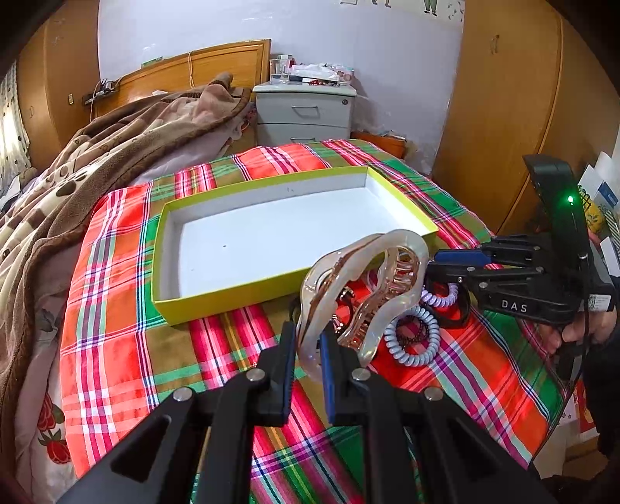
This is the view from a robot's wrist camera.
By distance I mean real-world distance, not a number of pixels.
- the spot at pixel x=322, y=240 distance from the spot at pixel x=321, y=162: 193 millimeters.
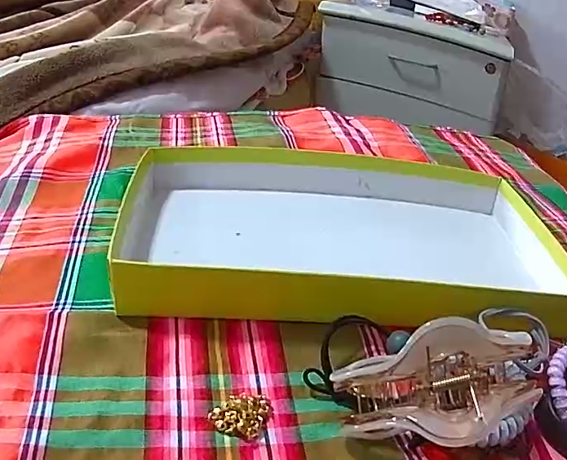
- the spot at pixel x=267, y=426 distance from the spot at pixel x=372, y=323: 85 millimeters.
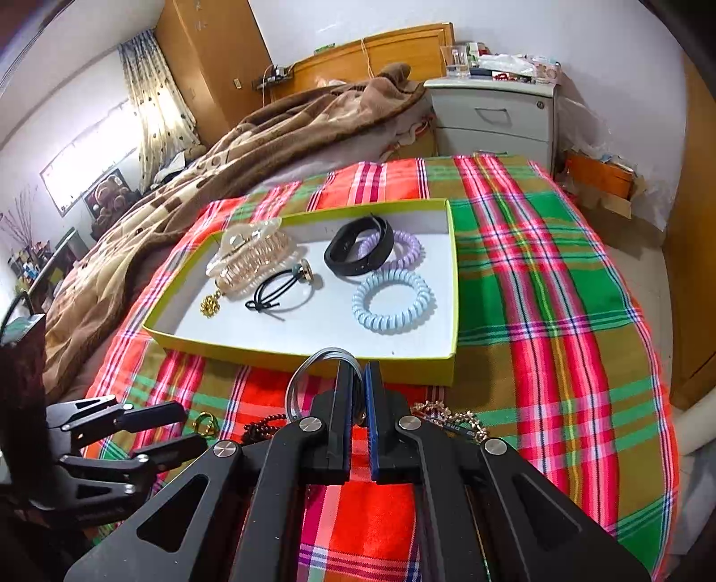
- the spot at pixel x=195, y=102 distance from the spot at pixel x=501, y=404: 2609 millimeters.
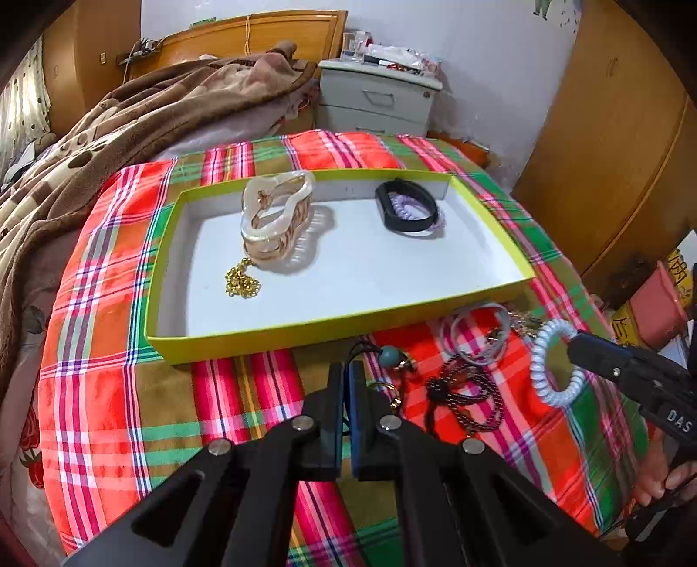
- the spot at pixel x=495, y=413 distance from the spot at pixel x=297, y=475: 144 millimeters.
